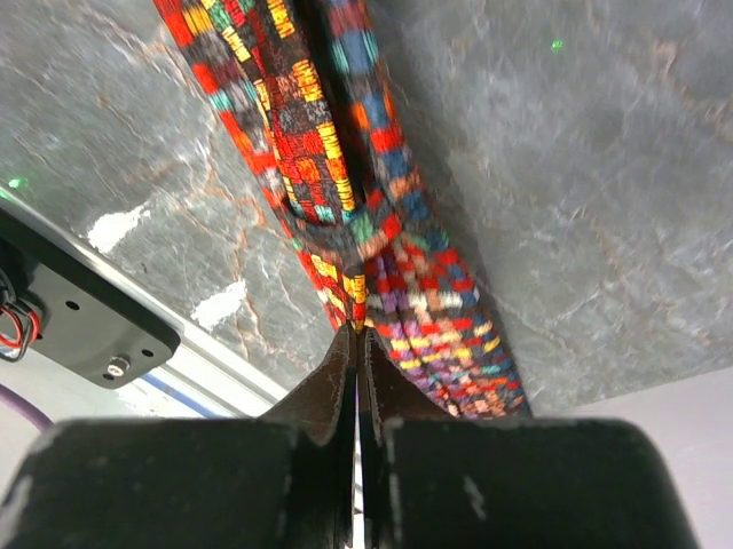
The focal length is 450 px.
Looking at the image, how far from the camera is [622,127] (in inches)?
5.17

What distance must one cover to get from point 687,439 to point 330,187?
0.243 metres

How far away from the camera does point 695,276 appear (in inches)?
6.49

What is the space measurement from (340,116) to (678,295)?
5.80 inches

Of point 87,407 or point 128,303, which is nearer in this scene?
point 128,303

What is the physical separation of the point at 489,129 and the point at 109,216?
0.147 metres

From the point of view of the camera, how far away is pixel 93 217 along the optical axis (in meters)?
0.179

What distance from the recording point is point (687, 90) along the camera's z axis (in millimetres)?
123

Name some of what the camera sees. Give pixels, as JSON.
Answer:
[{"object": "tie", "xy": [344, 172]}]

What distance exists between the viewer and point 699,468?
0.837ft

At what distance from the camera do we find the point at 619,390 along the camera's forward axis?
215mm

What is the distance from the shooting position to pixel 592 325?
18.8 cm

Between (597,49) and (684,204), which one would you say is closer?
(597,49)

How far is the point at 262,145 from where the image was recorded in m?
0.133

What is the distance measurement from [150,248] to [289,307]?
63mm

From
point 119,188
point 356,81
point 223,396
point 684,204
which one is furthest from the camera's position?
point 223,396

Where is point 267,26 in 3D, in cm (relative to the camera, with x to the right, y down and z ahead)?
(-2.3, -6.0, 10.7)

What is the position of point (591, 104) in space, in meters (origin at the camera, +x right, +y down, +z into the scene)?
(0.066, -0.049, 0.128)
